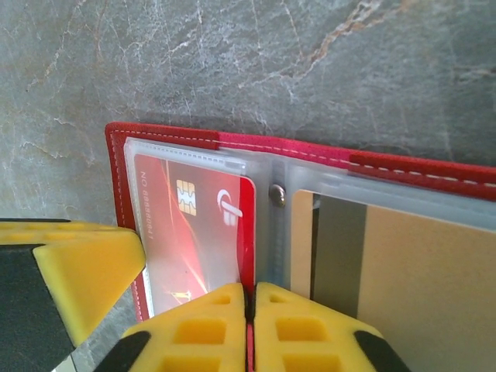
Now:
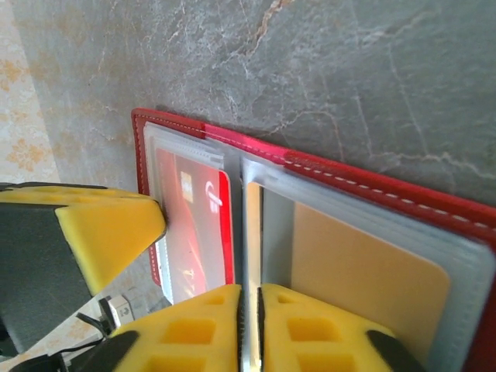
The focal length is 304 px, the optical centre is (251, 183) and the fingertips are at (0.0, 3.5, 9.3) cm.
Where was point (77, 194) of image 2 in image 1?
[42, 230]
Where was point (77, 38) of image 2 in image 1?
[10, 33]
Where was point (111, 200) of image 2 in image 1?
[88, 234]
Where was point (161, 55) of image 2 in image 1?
[157, 66]
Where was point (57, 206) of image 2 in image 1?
[32, 246]
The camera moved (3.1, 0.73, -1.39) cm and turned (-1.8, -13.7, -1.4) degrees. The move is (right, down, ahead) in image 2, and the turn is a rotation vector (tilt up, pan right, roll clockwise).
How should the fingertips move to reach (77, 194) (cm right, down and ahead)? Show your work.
Same point in image 1: (42, 230)
Lens distortion: small
Corrected for the turn = (42, 230) rotated by (1.8, 13.7, 1.4) degrees = (135, 212)
Parallax in x = 135 − 77 = 58 px
Pixels from centre = 135 − 251 = -116 px
Depth = (focal length × move right − pixels from centre × move ahead) / parallax = (304 × 3.1 − (-116) × (-1.39)) / 58 = (942.4 − 161.24) / 58 = 781.16 / 58 = 13.5 cm
Right of the camera = (x − centre x) × depth / focal length = (77 − 251) × 13.5 / 304 = -7.7 cm
Down from the camera = (y − centre y) × depth / focal length = (194 − 183) × 13.5 / 304 = 0.5 cm
Offset = (right, down, depth) − fingertips = (-7.7, 0.5, 13.5) − (0.0, 3.5, 9.3) = (-7.7, -3.0, 4.2) cm
Is that point where the fingertips would close? no
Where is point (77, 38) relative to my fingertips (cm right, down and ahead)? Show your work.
Same point in image 1: (10, 33)
Lens distortion: small
Corrected for the turn = (10, 33) rotated by (1.8, 13.7, 1.4) degrees = (112, 38)
Parallax in x = 112 − 77 = 35 px
Pixels from centre = 112 − 251 = -139 px
Depth = (focal length × move right − pixels from centre × move ahead) / parallax = (304 × 3.1 − (-139) × (-1.39)) / 35 = (942.4 − 193.21) / 35 = 749.19 / 35 = 21.4 cm
Right of the camera ≈ -12.4 cm
Down from the camera ≈ -10.4 cm
Offset = (right, down, depth) − fingertips = (-12.4, -10.4, 21.4) − (0.0, 3.5, 9.3) = (-12.4, -13.9, 12.1) cm
Is that point where the fingertips would close? no
